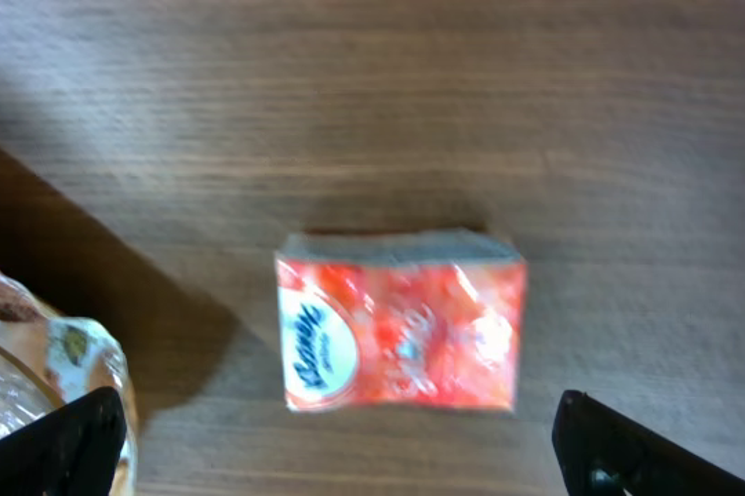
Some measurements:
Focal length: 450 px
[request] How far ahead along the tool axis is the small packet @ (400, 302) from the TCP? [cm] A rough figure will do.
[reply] 4
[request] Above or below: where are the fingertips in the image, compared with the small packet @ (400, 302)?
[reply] below
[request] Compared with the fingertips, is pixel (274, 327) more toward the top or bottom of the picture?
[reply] top
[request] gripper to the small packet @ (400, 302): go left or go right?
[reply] right
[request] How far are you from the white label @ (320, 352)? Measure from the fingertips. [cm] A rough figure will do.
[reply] 4
